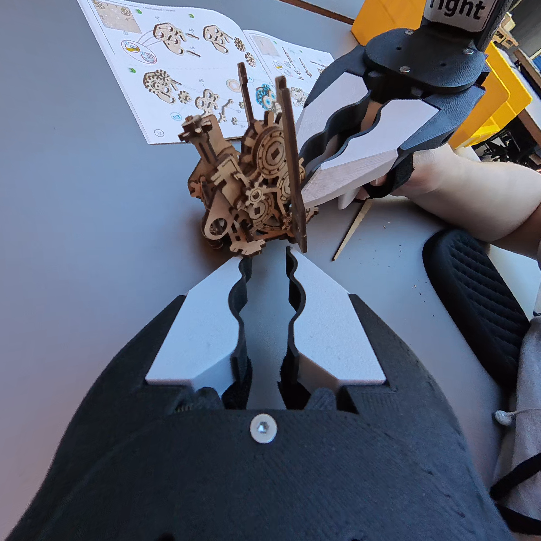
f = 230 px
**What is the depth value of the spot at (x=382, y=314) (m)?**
0.205

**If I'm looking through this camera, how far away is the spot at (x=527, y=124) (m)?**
1.108

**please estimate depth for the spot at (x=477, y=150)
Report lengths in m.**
2.790

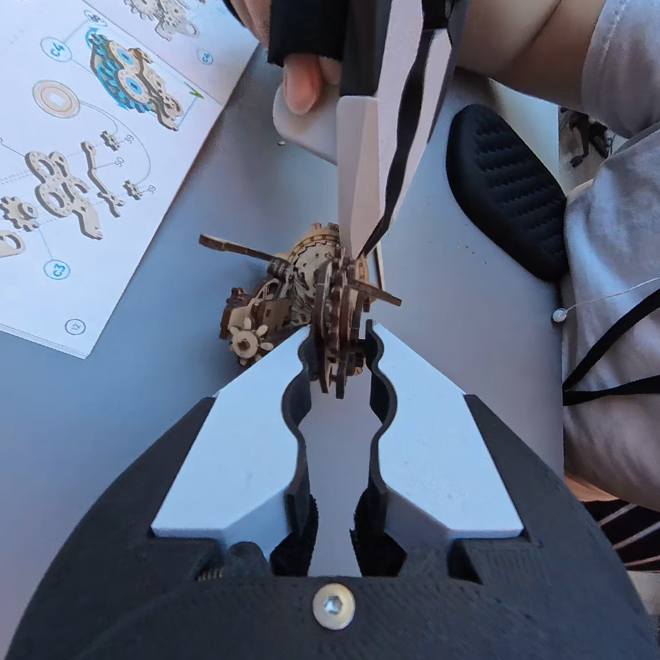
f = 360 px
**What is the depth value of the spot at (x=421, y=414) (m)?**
0.086

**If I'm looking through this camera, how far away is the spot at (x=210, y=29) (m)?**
0.216

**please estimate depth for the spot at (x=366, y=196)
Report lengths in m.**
0.151

